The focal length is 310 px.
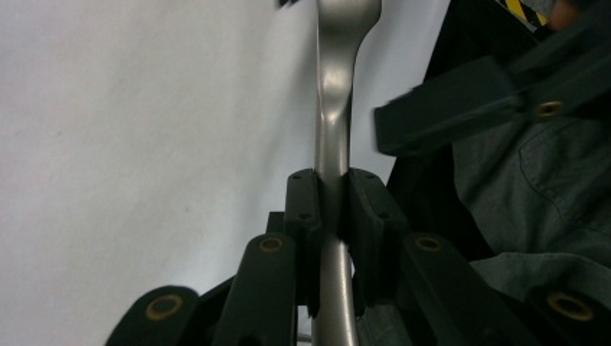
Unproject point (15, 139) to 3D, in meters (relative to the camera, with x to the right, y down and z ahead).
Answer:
(-0.111, -0.013, 0.119)

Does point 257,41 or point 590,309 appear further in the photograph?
point 257,41

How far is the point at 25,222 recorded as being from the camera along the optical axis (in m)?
0.121

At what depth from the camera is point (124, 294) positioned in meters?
0.132

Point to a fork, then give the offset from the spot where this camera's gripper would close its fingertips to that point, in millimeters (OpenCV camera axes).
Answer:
[335, 108], offset (-1, -26, -24)

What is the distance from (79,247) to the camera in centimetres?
12.6

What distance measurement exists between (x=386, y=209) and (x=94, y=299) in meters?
0.128

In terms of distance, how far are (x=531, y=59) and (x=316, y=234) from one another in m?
0.082

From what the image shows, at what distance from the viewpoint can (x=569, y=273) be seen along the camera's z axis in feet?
0.721

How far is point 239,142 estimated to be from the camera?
0.472 feet

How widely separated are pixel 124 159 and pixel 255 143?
0.055 meters

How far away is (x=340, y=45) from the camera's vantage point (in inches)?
3.51

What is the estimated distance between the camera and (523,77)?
0.300ft

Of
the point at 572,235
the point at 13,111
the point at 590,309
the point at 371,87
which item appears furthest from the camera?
the point at 572,235

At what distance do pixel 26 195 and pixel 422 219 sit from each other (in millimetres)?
239

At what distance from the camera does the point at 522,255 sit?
22.1cm

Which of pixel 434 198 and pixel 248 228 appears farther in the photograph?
pixel 434 198

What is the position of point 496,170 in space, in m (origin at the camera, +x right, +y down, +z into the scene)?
(0.151, -0.002, 0.246)
